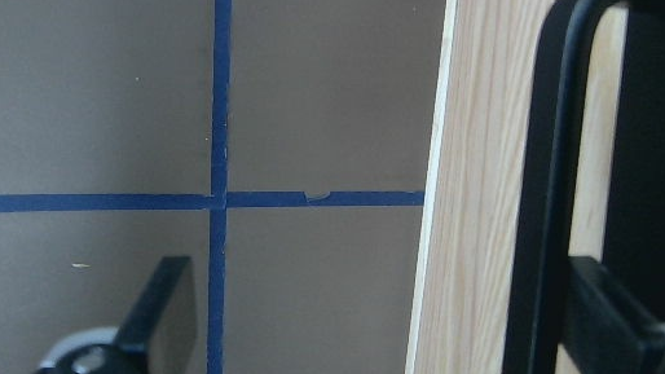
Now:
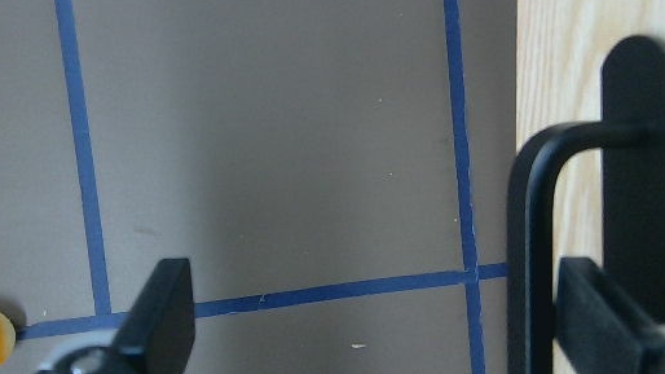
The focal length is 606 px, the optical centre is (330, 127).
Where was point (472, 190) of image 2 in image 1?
[229, 109]
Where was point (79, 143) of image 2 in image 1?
out of view
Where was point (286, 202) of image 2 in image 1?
[9, 94]
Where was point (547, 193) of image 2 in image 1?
moved
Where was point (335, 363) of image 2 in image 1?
[51, 281]
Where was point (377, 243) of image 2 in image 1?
[113, 154]
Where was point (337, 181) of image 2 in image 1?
[72, 78]
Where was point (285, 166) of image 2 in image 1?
[11, 52]
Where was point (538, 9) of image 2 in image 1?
moved
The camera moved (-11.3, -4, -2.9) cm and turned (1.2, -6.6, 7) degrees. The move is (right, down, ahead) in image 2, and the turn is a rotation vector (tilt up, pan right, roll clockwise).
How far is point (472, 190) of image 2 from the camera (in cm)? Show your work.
In image 1: (229, 109)
Lens distortion: small
Without the rotation = (229, 109) rotated by (-1.2, 6.6, -7) degrees = (299, 130)
Disparity in x = 299 - 472 = -173 px
Pixels from centre = 299 - 330 = -31 px
Depth = (focal length · move right - pixels from centre · move ahead) / disparity = (606 · (-11.3) - (-31) · (-2.9)) / (-173) = (-6847.8 - 89.9) / (-173) = -6937.7 / (-173) = 40.1 cm
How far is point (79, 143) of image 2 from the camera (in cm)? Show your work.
In image 1: out of view, so can't triangulate
Depth ≈ 37.5 cm
